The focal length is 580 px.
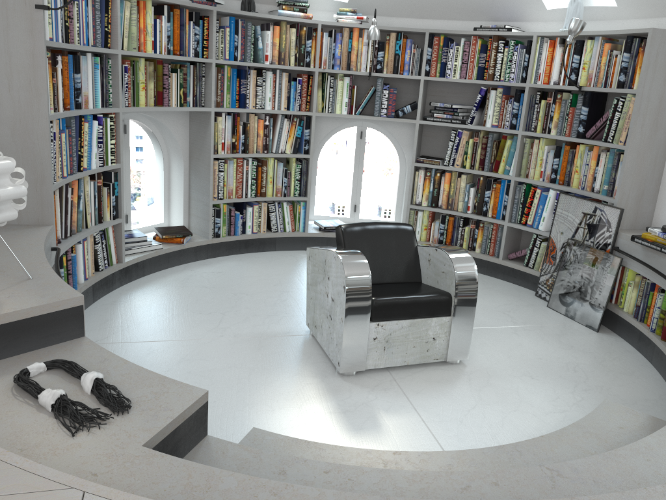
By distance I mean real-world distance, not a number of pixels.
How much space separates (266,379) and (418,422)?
837 mm

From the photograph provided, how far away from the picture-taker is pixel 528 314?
428 centimetres

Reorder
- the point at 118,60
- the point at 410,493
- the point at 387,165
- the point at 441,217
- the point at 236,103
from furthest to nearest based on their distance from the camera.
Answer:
the point at 387,165 → the point at 441,217 → the point at 236,103 → the point at 118,60 → the point at 410,493

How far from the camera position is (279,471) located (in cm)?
185

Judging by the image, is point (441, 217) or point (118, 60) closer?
point (118, 60)

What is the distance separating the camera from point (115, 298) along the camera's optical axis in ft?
13.1

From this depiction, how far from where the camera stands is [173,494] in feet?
4.84

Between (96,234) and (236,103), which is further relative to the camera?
(236,103)

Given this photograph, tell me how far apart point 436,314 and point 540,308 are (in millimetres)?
1536

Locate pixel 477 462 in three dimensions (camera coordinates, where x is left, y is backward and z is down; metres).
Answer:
(-0.57, -2.25, 0.90)

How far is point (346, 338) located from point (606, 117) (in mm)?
2615

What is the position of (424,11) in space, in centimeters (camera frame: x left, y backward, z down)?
(-82, -516, -198)

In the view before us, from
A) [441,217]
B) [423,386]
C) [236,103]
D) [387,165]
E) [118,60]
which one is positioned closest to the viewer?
[423,386]

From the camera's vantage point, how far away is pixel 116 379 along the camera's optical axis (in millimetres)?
1994

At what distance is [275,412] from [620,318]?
2.59m

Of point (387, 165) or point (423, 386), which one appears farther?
point (387, 165)

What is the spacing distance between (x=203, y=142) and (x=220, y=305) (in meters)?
1.52

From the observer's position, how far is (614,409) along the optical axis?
2.72 metres

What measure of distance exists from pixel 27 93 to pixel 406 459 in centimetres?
255

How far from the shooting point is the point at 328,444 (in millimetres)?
2291

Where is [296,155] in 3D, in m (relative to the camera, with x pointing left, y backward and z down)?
(0.33, -5.19, -0.69)

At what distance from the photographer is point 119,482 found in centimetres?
150

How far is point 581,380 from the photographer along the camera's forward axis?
3340 millimetres
